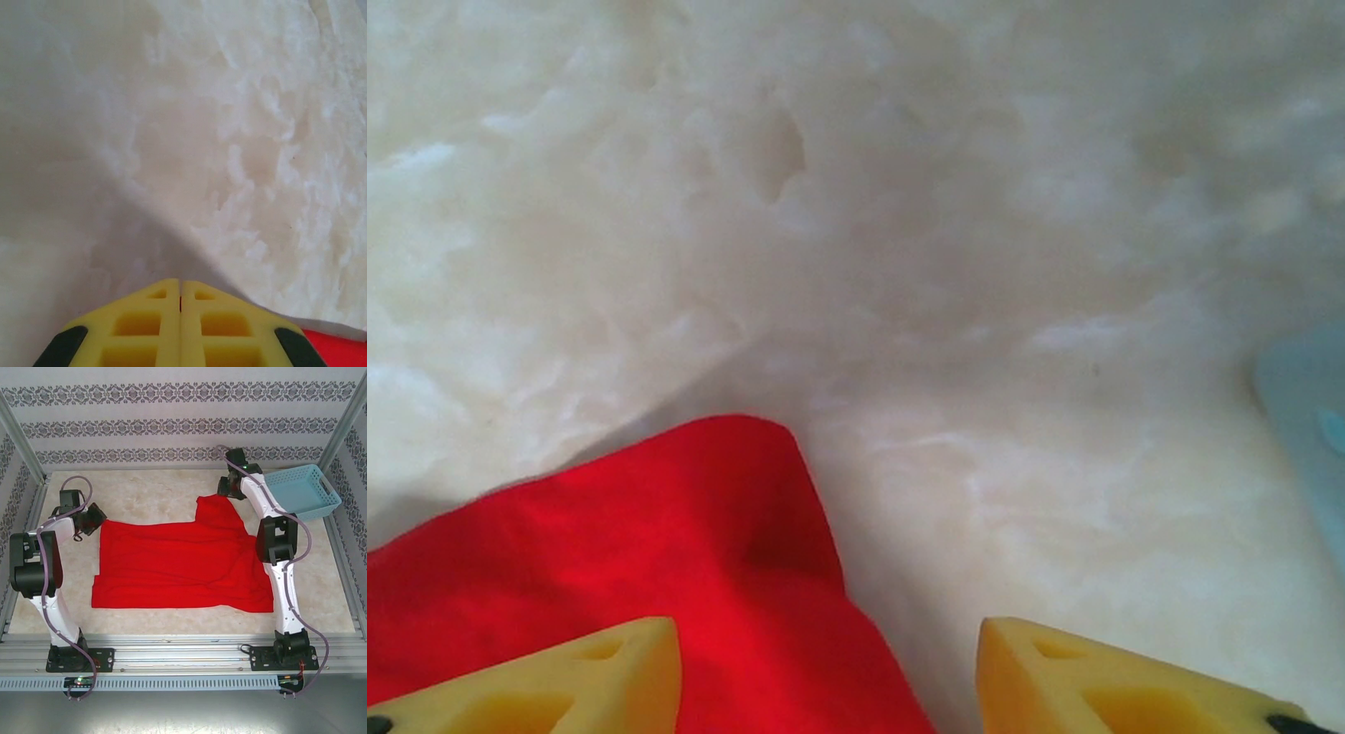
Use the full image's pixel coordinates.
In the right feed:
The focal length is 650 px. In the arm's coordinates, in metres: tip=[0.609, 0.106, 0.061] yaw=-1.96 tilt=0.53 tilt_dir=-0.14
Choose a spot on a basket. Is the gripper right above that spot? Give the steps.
Basket: at (1312, 416)
Where the gripper would land: (856, 586)
Offset right in the picture ≈ 0.087 m
Offset up in the picture ≈ 0.035 m
Picture right, in the arm's axes = (cos(yaw), sin(yaw)) = (cos(-1.96), sin(-1.96)) = (-0.379, -0.925)
Picture up, in the arm's axes = (-sin(yaw), cos(yaw)) = (0.925, -0.379)
Move = offset right × picture right + offset up × picture up = 0.087 × (-0.379, -0.925) + 0.035 × (0.925, -0.379) = (-0.001, -0.094) m
Target = tip + move = (0.609, 0.106) + (-0.001, -0.094) = (0.608, 0.012) m
Distance to move = √((-0.001)² + (-0.094)²) = 0.094 m
Lined up (within 0.02 m)? 0.094 ≥ 0.02, so no
